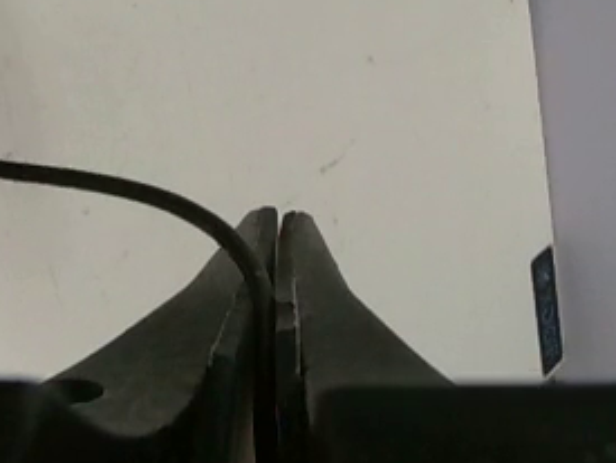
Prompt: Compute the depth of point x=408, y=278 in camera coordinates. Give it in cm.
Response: approximately 58cm

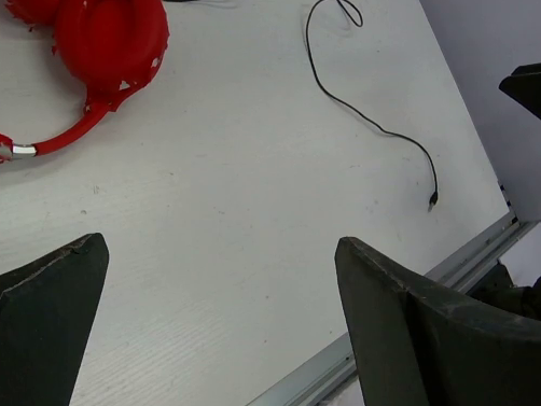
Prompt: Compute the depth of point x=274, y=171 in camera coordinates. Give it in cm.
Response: approximately 43cm

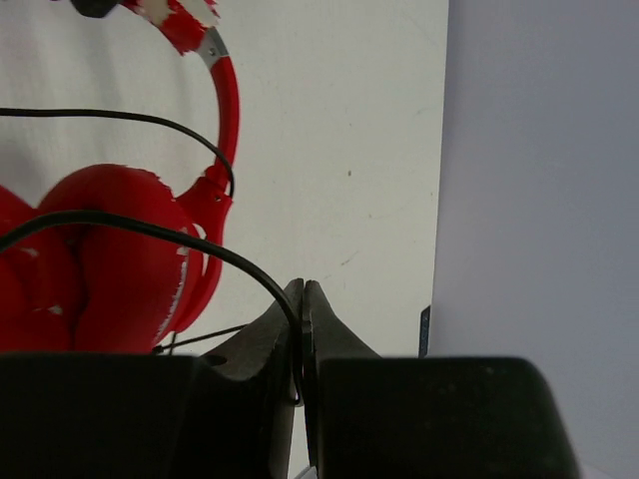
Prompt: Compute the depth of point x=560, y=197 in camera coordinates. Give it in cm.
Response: approximately 51cm

